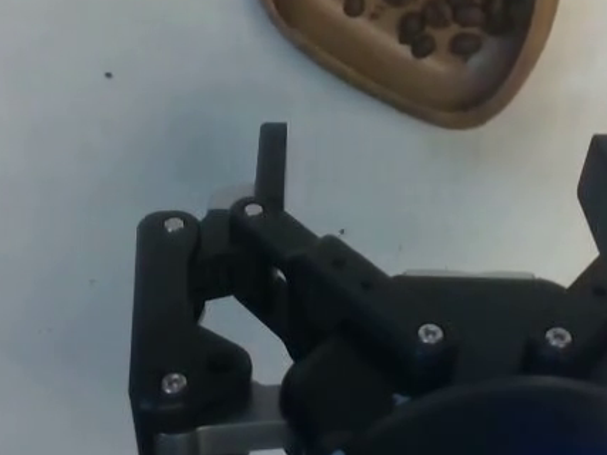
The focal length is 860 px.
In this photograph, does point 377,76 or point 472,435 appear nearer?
point 472,435

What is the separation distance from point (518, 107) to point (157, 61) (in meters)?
0.133

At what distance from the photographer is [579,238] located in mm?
344

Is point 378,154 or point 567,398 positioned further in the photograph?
point 378,154

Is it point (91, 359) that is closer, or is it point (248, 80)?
point (248, 80)

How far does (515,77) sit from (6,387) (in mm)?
286

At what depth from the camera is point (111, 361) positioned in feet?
1.343

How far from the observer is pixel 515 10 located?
11.25 inches

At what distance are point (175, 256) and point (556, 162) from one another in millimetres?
199

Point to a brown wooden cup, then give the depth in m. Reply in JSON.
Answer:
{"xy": [412, 12], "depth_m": 0.296}

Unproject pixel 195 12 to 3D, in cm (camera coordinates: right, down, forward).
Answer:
(-3.8, -7.6, 31.0)

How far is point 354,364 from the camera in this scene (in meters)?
0.142

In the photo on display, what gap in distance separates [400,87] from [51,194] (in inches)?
5.98

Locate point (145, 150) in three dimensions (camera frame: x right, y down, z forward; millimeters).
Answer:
(-62, -30, 343)

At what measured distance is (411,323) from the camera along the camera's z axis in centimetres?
13.7

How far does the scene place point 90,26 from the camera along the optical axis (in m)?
0.318

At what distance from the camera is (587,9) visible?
11.59 inches

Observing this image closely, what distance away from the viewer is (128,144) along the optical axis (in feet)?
1.124
